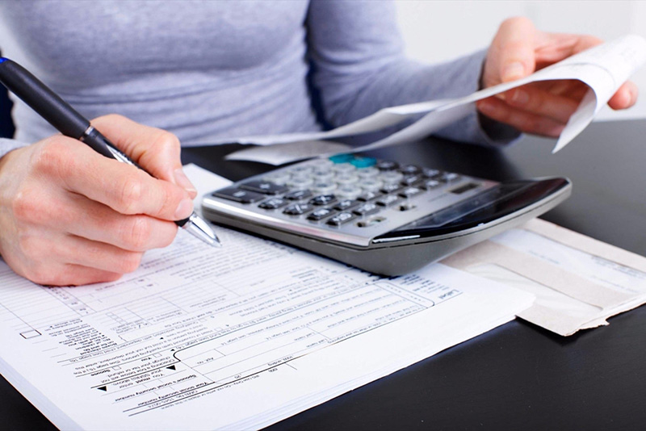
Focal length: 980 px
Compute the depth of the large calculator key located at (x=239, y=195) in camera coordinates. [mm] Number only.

482

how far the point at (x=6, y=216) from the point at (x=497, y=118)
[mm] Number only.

300

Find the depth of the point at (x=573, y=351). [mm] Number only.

375

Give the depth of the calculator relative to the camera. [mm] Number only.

459

